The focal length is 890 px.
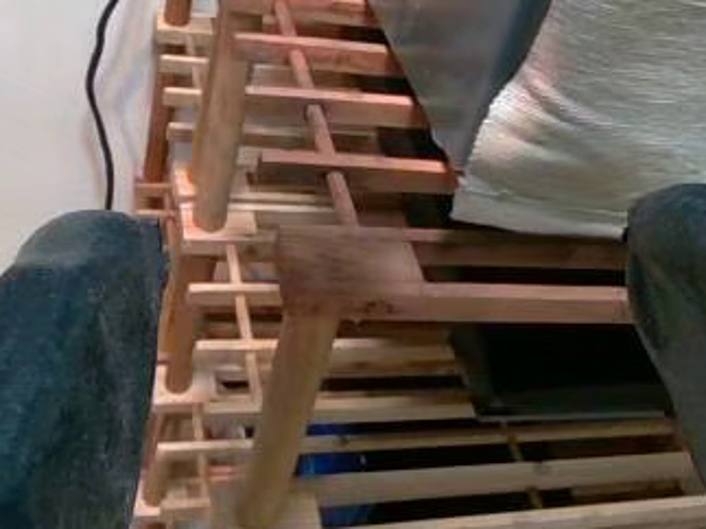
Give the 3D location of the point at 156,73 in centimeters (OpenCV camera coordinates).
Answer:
(-18.4, -17.9, 79.9)

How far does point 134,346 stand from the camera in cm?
9.0

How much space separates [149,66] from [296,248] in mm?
536

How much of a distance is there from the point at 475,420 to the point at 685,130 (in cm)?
29.6

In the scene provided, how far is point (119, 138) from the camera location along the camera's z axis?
2.817ft

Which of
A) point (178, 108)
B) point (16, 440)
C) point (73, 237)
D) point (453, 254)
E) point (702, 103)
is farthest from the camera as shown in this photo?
point (178, 108)

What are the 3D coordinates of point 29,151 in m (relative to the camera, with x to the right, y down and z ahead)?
(-0.323, -0.112, 0.855)

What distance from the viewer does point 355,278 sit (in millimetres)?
327

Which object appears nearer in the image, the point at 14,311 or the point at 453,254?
the point at 14,311

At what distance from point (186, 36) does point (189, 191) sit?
20.5 centimetres

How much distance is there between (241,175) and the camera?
0.608 m

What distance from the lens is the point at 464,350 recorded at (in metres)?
0.565

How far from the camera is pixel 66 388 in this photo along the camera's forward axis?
2.64 inches

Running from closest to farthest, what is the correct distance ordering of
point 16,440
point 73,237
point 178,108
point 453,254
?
point 16,440 → point 73,237 → point 453,254 → point 178,108

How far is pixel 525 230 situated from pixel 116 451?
0.274 meters

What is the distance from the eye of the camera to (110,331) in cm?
7.9

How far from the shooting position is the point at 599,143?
0.315m

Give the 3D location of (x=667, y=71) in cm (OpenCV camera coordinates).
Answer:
(10.9, -6.7, 30.0)

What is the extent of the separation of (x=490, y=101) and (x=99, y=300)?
279mm

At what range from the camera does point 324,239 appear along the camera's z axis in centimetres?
33.6

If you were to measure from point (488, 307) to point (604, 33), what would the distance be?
112 mm

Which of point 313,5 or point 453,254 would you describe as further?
point 313,5

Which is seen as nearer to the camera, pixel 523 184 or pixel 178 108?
pixel 523 184
